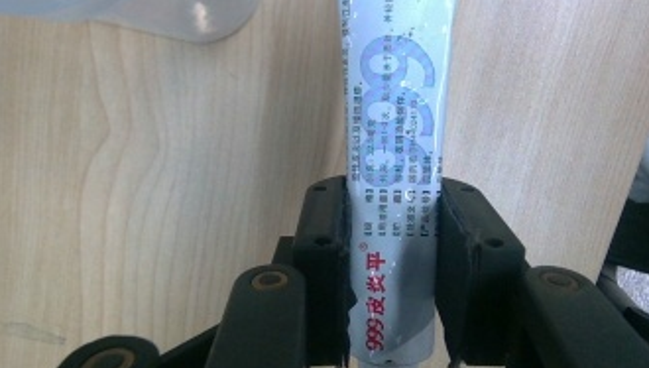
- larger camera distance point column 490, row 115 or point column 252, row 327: point column 490, row 115
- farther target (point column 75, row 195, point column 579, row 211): point column 75, row 195
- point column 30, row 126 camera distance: 21.6cm
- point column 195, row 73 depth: 20.0cm
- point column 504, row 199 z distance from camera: 19.3cm
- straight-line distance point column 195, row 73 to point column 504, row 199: 15.3cm
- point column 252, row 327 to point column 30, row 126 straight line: 20.8cm
